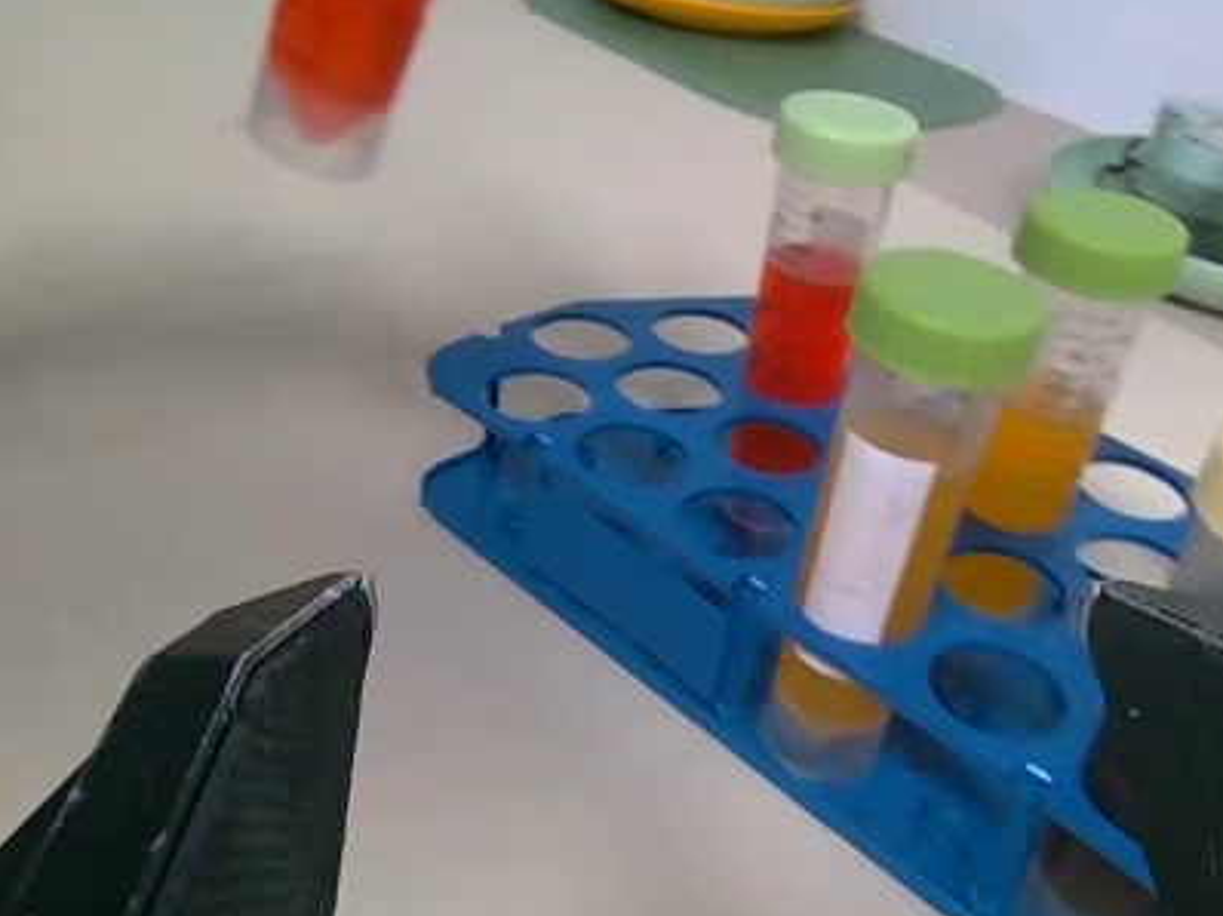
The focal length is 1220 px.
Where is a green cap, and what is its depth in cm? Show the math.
Position in the image: (951, 318)
Edges: (859, 294), (1037, 345)
Span in the image = √((1037 - 859)² + (345 - 294)²) = 185 px
Real span ≈ 3.3 cm
Depth = focal length × real span / span in the image = 1220 × 3.3 / 185 = 21.8 cm
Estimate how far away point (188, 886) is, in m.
0.064
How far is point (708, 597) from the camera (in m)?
0.280
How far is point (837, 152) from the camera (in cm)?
29.0
